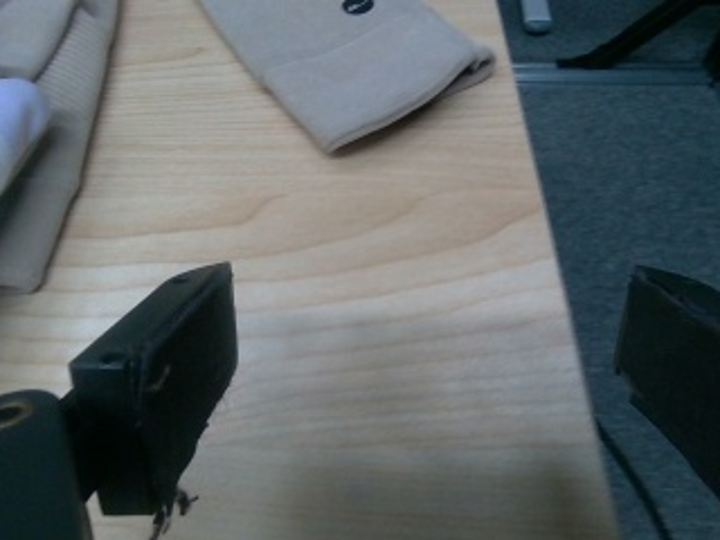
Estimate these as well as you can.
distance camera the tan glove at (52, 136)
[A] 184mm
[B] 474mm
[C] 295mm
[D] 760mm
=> [A]
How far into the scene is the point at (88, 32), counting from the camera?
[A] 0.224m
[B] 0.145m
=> [A]
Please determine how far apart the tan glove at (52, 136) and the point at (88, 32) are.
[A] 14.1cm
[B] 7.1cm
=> [B]
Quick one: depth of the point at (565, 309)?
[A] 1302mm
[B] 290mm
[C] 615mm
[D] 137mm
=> [D]
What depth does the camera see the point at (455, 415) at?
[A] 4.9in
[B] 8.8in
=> [A]
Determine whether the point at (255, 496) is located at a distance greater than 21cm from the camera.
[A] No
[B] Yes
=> [A]
